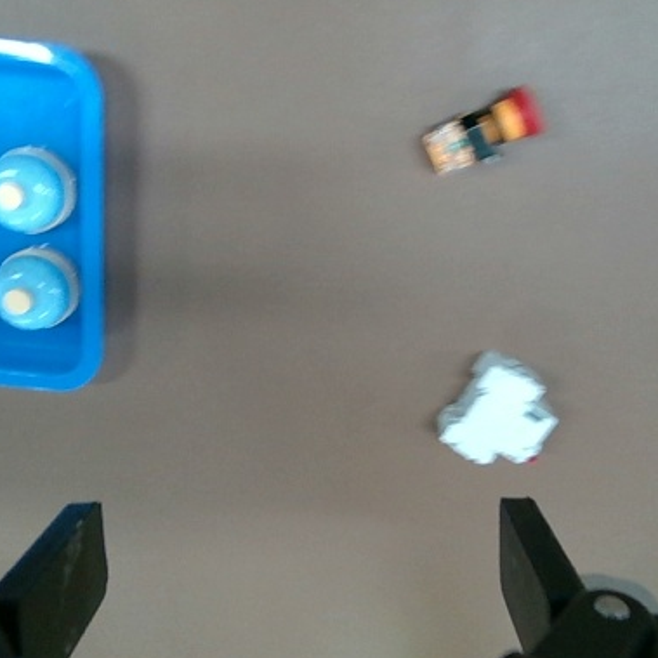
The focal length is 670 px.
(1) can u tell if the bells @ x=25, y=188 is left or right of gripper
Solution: Left.
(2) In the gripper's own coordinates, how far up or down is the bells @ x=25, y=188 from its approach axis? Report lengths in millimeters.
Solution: Up by 80 millimeters.
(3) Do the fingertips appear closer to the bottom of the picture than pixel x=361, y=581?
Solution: No.
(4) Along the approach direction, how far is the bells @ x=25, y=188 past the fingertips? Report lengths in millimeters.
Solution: Approx. 333 millimeters.
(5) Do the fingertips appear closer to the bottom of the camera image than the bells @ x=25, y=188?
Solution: Yes.
